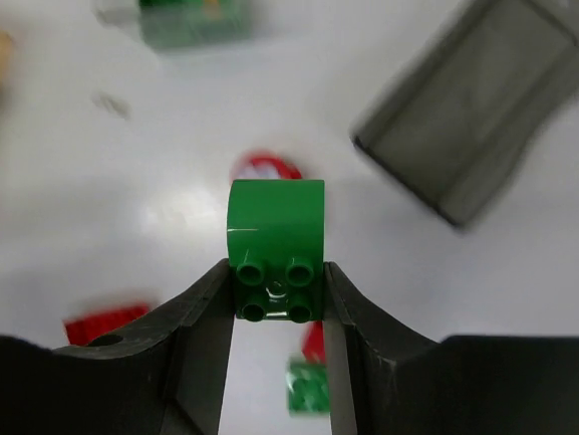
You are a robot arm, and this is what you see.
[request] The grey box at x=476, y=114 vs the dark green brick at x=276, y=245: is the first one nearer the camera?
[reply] No.
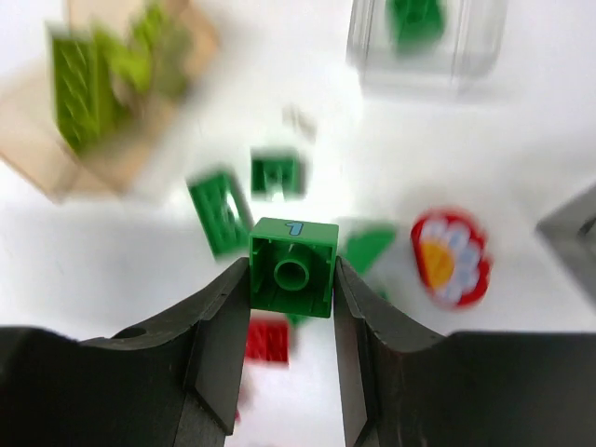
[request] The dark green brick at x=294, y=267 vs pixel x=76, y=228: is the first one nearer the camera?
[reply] Yes.
